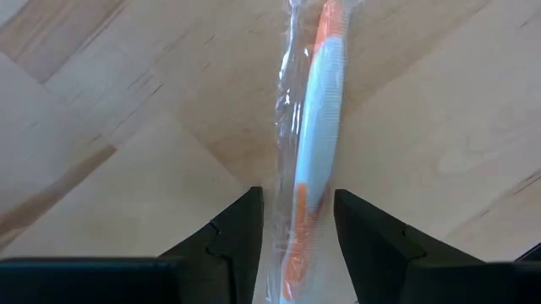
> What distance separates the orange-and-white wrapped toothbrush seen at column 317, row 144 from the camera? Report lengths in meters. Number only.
0.101
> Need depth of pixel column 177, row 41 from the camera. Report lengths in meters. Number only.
0.080
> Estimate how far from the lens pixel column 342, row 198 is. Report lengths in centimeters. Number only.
9.2
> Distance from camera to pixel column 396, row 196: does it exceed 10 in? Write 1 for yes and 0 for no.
0
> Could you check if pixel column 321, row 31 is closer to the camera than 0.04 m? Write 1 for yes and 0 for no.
0
